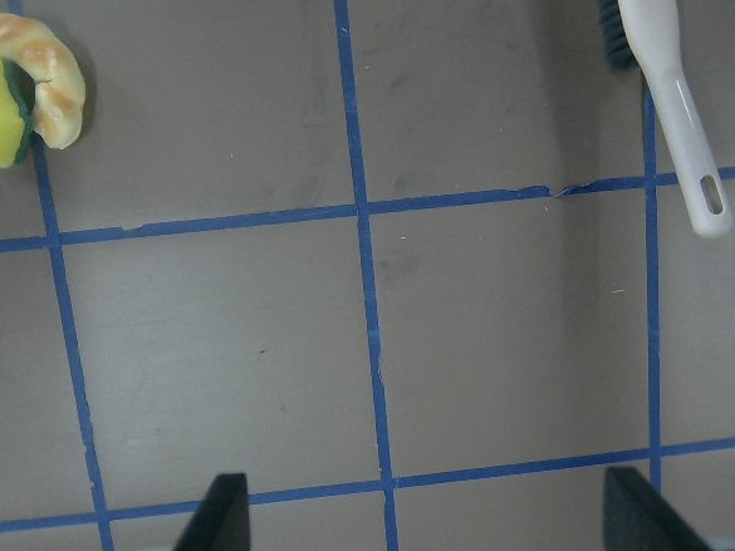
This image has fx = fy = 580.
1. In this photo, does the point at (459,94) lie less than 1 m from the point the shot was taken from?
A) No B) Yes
B
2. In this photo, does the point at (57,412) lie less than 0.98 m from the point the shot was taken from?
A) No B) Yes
B
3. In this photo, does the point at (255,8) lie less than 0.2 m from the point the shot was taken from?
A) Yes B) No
B
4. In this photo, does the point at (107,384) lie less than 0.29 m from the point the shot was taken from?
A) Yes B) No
B
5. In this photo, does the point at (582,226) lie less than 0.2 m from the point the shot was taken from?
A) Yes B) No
B
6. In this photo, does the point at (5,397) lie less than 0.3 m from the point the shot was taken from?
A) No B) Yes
A
